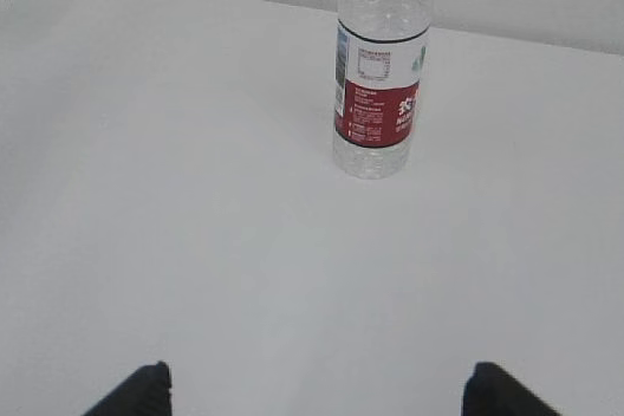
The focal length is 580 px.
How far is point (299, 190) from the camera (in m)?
0.463
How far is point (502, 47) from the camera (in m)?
0.592
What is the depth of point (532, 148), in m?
0.496
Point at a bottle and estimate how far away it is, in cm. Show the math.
Position in the image: (378, 89)
Opposite edges: (336, 86), (418, 90)
Span in pixels = sqrt((418 - 336)^2 + (90 - 86)^2) = 82 px
Physical span: about 6.0 cm
Distance from the camera = focal length * physical span / span in pixels = 580 * 6.0 / 82 = 42.4 cm
